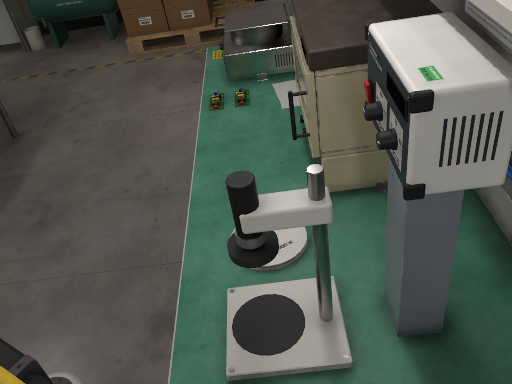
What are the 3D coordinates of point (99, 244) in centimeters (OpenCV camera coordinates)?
(-78.4, 26.3, 242.5)

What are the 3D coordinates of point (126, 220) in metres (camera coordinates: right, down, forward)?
(-0.681, 0.150, 2.548)

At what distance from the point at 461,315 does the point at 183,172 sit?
83.62 inches

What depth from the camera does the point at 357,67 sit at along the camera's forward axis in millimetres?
1013

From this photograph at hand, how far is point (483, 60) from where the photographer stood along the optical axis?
548 mm

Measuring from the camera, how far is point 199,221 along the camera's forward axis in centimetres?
120.7

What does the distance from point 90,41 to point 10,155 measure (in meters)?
2.108

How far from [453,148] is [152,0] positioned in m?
4.184

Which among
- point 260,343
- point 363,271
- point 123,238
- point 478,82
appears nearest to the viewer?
point 478,82

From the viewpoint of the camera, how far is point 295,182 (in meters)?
1.279

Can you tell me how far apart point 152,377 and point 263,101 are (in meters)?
1.085

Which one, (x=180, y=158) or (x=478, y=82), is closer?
(x=478, y=82)

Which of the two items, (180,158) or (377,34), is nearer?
(377,34)

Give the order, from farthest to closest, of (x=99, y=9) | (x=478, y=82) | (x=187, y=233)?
1. (x=99, y=9)
2. (x=187, y=233)
3. (x=478, y=82)

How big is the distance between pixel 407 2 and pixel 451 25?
55.5 centimetres

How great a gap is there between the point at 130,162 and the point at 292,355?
2.349 meters

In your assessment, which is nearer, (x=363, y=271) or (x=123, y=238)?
(x=363, y=271)

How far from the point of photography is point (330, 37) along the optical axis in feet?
3.390

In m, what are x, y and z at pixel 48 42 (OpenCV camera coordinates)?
(-2.191, -1.579, 5.114)

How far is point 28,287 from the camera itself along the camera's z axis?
7.395ft

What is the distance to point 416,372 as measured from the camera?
81.7 cm

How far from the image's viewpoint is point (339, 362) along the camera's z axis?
0.832 m

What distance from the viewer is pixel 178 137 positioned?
315.8 cm
